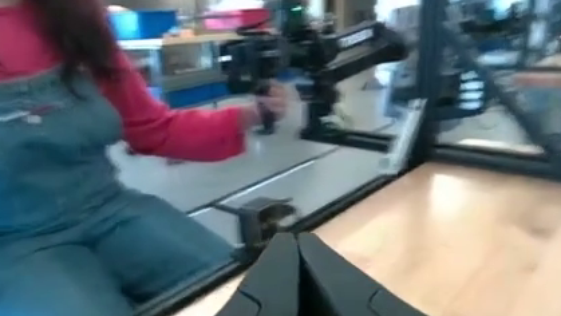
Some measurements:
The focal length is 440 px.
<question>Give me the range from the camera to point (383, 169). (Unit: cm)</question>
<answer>Around 75.0 cm.</answer>
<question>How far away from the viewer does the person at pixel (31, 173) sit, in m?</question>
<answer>That's 0.562 m.</answer>
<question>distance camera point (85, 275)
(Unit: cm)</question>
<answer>56.8 cm.</answer>
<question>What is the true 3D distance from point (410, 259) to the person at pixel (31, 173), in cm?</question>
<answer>It's about 48.9 cm.</answer>
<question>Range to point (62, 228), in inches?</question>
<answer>I'd say 23.8 in.</answer>
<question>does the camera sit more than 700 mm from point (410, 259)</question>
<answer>no</answer>
